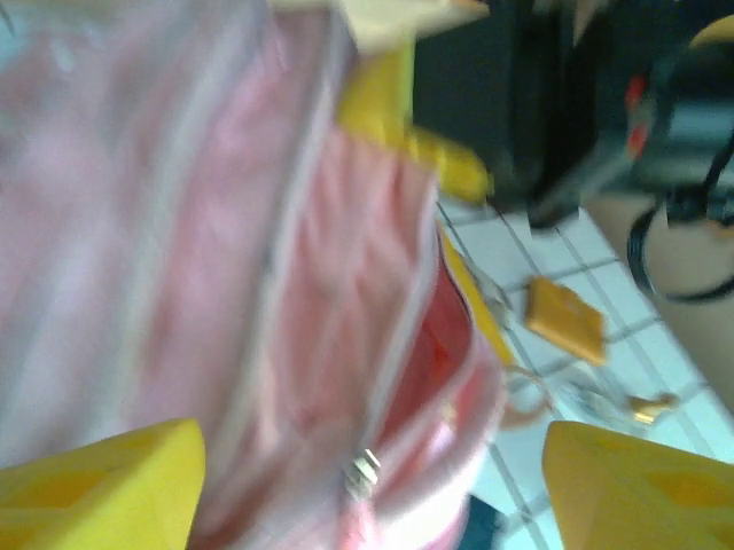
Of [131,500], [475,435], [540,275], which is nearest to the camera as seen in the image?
[131,500]

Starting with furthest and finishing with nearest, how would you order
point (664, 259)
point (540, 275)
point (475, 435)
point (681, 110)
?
point (664, 259) > point (540, 275) > point (475, 435) > point (681, 110)

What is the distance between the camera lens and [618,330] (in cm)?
58.1

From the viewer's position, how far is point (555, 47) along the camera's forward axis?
0.496ft

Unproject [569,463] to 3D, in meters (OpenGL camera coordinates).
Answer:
(0.038, -0.034, -0.083)

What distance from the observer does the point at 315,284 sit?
16.5cm

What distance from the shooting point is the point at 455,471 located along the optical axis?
200mm

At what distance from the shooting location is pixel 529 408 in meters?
0.452

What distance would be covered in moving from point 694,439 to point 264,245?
606 millimetres

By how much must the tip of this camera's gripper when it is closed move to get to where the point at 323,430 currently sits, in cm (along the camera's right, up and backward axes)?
(-1.7, -2.3, -7.6)

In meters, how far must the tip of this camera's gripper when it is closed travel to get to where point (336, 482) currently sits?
0.083

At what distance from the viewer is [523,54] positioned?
0.151m

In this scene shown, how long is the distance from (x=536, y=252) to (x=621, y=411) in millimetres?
212

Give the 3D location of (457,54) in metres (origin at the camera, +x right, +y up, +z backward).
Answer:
(0.030, 0.073, -0.148)

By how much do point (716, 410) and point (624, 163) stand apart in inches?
24.98

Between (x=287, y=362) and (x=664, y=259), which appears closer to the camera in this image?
(x=287, y=362)

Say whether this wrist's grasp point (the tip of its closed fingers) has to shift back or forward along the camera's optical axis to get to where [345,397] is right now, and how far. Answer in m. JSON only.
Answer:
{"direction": "forward", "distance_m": 0.077}

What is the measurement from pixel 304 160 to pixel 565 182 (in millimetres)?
90

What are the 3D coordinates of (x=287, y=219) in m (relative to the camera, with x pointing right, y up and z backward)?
(-0.028, 0.021, -0.166)

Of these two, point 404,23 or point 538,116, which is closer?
point 538,116

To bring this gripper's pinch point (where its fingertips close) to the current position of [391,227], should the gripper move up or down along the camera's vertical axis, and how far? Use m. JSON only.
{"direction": "up", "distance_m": 0.053}

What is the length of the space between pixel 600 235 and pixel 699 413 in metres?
0.269

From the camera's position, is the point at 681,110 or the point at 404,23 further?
the point at 404,23

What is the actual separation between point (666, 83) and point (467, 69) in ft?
0.186

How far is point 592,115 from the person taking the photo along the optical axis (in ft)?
0.401

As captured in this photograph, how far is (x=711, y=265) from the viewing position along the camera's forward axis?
0.626m

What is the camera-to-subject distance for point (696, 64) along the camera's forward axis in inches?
4.90
